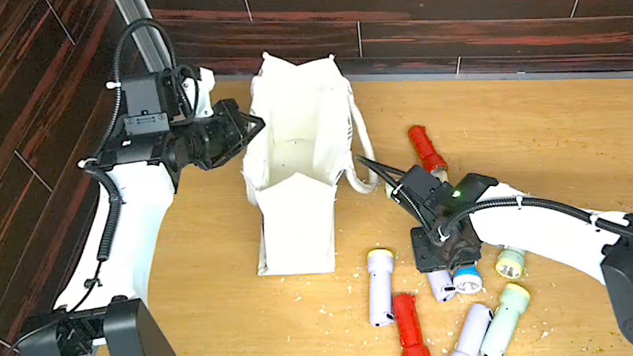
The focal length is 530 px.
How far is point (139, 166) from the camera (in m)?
0.56
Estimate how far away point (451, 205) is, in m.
0.65
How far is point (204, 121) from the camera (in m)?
0.74
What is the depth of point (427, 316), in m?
0.87
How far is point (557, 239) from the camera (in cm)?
54.9
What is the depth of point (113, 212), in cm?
50.0
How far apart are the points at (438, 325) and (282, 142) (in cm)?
46.5
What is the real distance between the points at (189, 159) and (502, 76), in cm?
78.9
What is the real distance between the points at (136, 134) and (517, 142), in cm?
73.6
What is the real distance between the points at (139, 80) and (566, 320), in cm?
73.2
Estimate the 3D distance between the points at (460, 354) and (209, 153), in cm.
47.5
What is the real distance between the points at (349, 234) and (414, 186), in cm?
29.2
